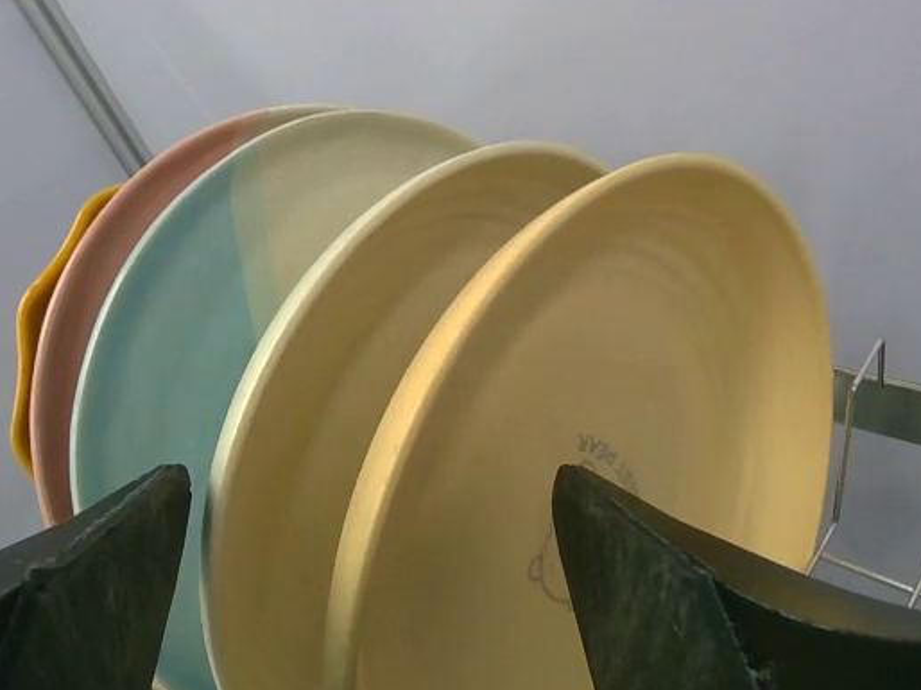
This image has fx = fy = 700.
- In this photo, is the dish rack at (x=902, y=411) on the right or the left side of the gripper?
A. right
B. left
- A
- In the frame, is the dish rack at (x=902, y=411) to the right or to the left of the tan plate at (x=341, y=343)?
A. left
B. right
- B
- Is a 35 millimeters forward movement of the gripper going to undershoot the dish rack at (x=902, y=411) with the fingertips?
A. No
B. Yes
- B
